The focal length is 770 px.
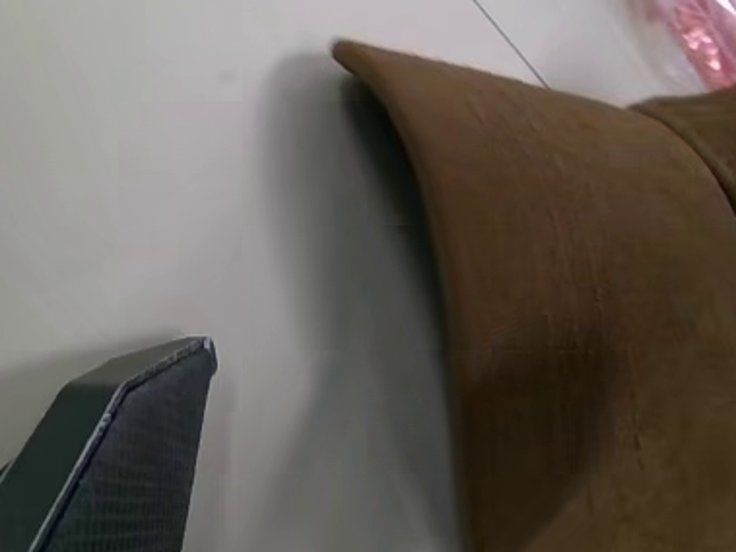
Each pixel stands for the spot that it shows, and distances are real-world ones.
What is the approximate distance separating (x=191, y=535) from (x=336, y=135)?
9.5 centimetres

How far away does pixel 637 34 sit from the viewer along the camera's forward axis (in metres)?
0.460

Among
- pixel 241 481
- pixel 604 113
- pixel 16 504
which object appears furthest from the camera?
pixel 604 113

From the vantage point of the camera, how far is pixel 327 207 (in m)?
0.155

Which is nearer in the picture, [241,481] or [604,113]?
[241,481]

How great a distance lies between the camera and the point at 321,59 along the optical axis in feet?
0.576

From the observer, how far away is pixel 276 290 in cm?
13.5

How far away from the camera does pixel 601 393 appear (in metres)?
0.130

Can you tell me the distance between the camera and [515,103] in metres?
0.156

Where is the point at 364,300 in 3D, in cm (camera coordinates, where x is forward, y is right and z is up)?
(15.0, -0.1, -0.5)

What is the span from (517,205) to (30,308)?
0.266 feet

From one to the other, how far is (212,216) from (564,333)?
0.063m

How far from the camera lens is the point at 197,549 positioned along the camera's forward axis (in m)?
0.098

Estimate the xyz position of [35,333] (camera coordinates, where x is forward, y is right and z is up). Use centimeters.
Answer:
(9.8, -4.3, -0.7)

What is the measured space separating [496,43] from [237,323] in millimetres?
182

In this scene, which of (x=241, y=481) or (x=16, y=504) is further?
(x=241, y=481)

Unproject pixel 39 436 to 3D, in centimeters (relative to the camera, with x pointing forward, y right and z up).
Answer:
(6.8, -3.0, -1.4)

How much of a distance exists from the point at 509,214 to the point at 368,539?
60mm

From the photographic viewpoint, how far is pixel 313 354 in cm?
13.3

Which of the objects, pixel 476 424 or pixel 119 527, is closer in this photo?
pixel 119 527

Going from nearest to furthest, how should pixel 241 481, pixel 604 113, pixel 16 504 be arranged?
pixel 16 504 → pixel 241 481 → pixel 604 113

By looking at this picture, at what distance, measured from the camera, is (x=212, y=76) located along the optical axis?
14.7cm
